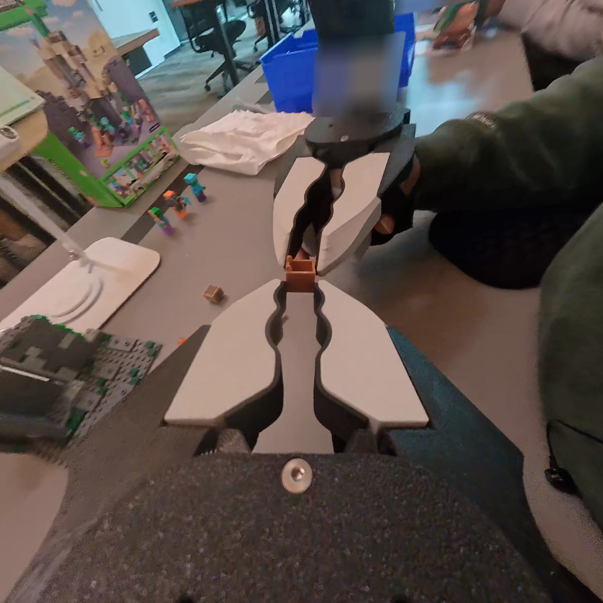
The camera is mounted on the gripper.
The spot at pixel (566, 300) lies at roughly 17.4 cm from the camera.
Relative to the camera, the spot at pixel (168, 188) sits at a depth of 49.0 cm.
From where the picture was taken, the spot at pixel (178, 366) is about 7.7 cm away.
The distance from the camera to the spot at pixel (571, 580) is 13.4 cm.
